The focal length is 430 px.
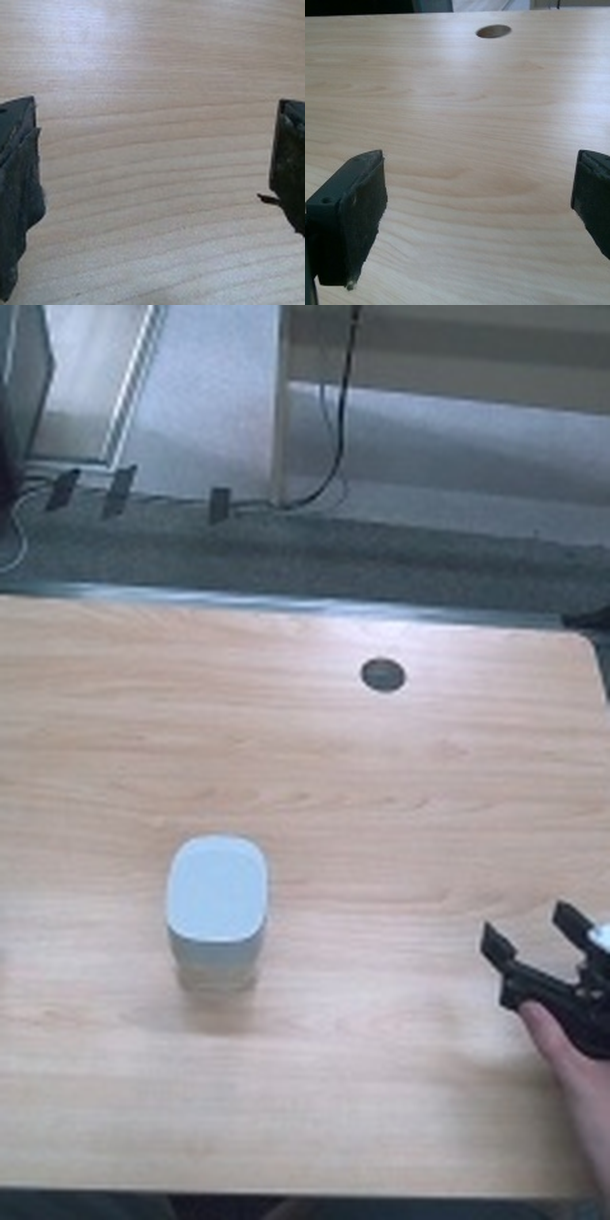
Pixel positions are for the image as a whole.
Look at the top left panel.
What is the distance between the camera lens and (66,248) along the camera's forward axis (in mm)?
124

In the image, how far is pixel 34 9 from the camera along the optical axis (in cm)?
18.8

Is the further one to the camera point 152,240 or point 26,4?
point 26,4

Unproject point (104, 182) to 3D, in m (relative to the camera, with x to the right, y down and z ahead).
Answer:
(-0.016, 0.010, 0.142)

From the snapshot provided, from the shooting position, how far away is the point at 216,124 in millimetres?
177

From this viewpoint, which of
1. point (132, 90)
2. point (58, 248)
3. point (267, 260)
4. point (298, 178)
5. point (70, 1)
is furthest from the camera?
point (70, 1)

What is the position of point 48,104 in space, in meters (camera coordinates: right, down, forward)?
(-0.038, -0.018, 0.155)

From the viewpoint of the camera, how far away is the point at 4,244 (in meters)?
0.076

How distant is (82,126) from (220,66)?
8.1cm

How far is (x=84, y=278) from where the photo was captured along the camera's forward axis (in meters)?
0.120

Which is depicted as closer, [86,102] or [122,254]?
[122,254]

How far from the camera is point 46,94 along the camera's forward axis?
158mm

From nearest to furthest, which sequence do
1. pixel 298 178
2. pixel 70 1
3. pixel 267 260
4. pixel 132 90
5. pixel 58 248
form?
pixel 298 178 < pixel 58 248 < pixel 267 260 < pixel 132 90 < pixel 70 1

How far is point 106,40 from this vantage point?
0.189m

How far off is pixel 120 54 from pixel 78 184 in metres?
0.072

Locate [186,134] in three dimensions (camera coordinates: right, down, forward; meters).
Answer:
(0.012, -0.007, 0.168)

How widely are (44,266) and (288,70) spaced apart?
15.7cm

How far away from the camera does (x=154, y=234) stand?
0.136m

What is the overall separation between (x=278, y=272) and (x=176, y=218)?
35 mm

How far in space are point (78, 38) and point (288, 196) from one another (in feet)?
0.393

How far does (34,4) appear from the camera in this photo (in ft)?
0.622

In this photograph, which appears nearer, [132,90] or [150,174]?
[150,174]
